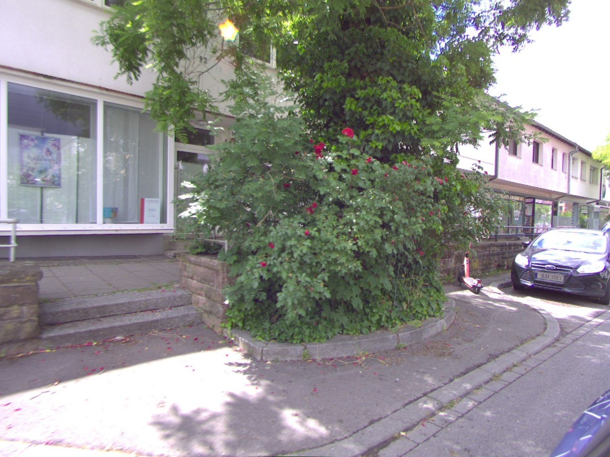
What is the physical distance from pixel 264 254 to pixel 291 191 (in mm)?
997

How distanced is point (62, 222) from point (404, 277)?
232 inches

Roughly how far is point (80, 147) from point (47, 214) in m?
1.35

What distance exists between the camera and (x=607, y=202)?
123 feet

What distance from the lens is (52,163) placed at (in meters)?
6.53

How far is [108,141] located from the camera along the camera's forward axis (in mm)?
7163

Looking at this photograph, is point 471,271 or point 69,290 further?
point 471,271

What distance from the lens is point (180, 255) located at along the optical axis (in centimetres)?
512

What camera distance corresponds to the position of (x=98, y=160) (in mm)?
6581

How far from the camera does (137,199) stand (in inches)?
298

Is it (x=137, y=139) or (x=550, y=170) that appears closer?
(x=137, y=139)

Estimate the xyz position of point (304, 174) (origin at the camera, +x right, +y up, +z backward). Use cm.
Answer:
(-1, 52, -377)

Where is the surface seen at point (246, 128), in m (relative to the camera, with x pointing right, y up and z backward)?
(-0.56, 0.91, -3.54)

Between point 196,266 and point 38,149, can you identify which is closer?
point 196,266

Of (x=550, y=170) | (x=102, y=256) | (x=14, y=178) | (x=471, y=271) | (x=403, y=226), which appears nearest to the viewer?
(x=403, y=226)

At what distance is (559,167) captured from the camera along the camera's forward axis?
23659 millimetres

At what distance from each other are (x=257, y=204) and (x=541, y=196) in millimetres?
24980

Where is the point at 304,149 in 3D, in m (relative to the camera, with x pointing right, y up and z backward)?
(-0.01, 0.99, -4.93)

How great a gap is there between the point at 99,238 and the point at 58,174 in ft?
4.28

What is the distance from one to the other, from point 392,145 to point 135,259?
5.13 metres

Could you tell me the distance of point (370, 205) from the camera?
12.0ft

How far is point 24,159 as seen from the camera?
6293 mm

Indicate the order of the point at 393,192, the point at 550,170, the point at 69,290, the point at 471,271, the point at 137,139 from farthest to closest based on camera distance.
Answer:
the point at 550,170
the point at 471,271
the point at 137,139
the point at 69,290
the point at 393,192
